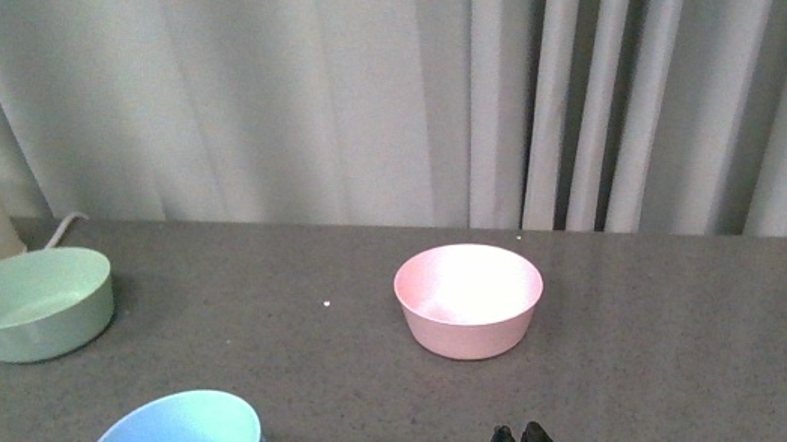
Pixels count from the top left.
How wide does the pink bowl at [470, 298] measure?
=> 11.1 cm
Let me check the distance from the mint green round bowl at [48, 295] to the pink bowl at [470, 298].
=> 38.7 cm
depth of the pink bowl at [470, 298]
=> 53.8 cm
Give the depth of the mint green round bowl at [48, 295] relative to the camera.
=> 54.5 cm
